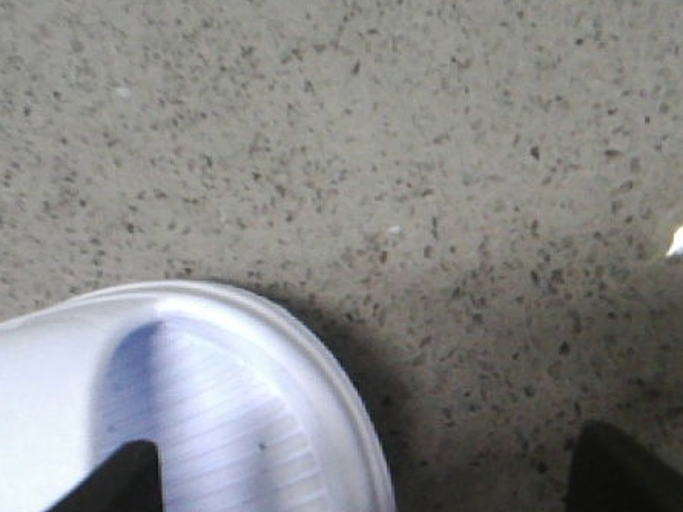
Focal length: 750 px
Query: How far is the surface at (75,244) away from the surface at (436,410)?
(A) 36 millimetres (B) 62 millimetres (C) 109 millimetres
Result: C
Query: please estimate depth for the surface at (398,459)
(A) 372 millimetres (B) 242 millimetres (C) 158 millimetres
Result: C
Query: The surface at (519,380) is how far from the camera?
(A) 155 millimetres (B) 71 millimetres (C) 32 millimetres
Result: A
